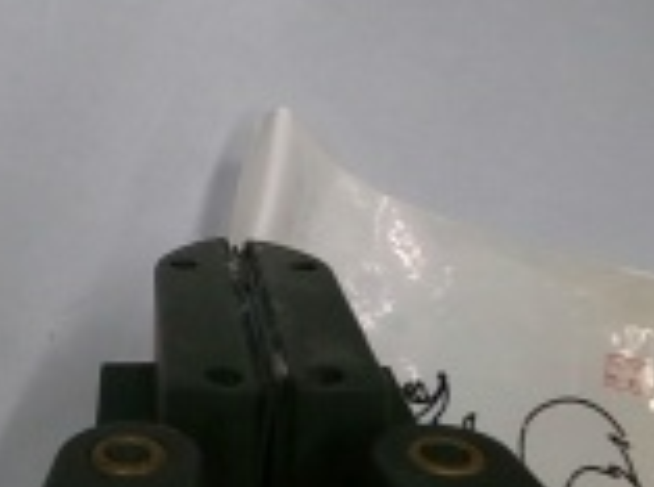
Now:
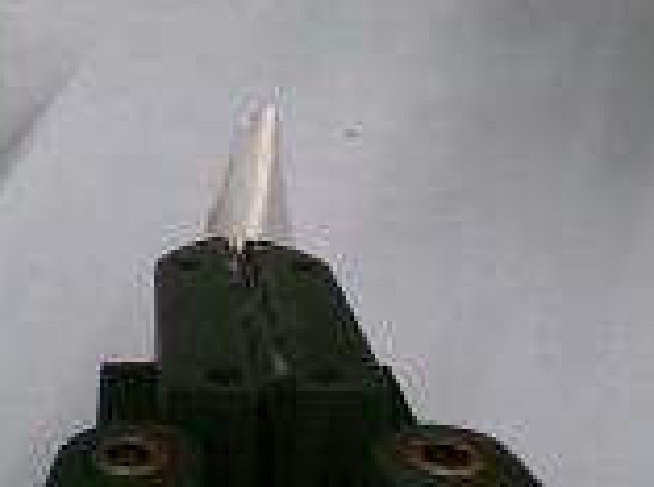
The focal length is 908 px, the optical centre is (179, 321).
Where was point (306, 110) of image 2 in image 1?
out of view
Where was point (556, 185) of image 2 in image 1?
out of view
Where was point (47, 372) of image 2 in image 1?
out of view
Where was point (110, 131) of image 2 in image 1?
out of view
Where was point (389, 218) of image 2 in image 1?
out of view
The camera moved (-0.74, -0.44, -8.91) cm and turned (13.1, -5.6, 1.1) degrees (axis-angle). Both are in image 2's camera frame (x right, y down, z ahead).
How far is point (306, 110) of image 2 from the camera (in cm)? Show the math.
Match in image 1: out of view, so can't triangulate
Estimated depth ~ 27.5 cm
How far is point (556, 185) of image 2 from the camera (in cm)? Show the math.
Match in image 1: out of view, so can't triangulate
Estimated depth ~ 26.4 cm
